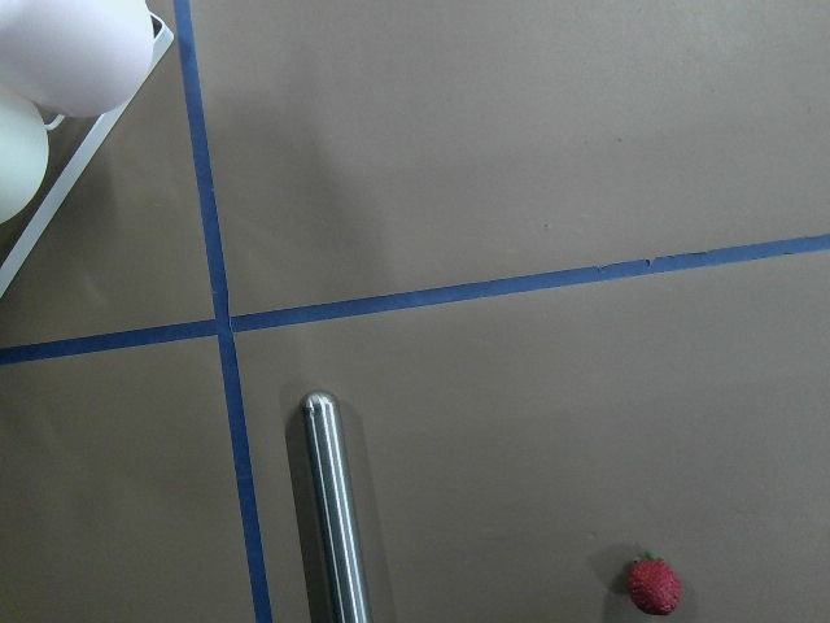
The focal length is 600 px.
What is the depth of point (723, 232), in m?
0.38
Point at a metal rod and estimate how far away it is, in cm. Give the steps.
Location: (324, 428)
Edge pixels: (320, 510), (352, 505)
Apparent size = sqrt((352 - 320)^2 + (510 - 505)^2) = 32 px
Actual size: about 1.9 cm
Distance = focal length * actual size / apparent size = 600 * 1.9 / 32 = 35.6 cm
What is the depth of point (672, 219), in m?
0.38
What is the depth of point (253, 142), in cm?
37.1
